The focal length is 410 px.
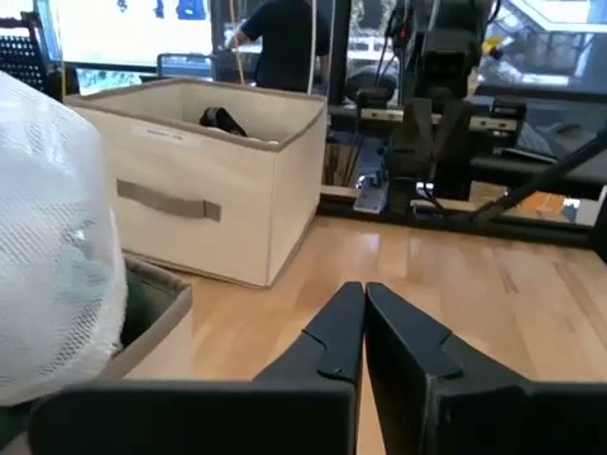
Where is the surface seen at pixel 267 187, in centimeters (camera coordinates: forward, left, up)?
(50.0, 4.3, 4.8)

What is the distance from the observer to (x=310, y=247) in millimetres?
703

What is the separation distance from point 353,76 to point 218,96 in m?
0.61

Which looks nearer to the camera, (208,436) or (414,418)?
(208,436)

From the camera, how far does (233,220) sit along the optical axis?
53.7cm

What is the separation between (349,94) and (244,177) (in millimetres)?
825

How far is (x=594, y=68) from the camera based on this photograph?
3.02m

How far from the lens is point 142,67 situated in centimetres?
329.2

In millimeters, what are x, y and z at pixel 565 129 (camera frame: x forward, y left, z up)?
(1387, -913, 341)

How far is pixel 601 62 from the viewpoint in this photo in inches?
117.91

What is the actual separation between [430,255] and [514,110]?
1.021ft

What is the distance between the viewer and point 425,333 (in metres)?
0.07

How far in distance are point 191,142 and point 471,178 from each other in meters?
0.83

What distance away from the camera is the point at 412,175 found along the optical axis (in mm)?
740

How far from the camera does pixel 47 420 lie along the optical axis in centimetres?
3.6

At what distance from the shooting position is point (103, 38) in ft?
10.63

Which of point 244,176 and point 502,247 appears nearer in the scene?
point 244,176

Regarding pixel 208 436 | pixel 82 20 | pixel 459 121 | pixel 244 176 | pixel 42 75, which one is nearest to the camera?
pixel 208 436

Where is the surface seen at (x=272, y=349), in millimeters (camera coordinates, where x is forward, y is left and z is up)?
(464, 35, -138)

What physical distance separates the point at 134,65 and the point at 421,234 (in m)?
3.24

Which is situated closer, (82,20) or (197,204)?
(197,204)

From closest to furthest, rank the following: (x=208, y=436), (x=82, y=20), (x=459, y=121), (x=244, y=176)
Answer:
1. (x=208, y=436)
2. (x=459, y=121)
3. (x=244, y=176)
4. (x=82, y=20)

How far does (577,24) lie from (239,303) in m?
3.55
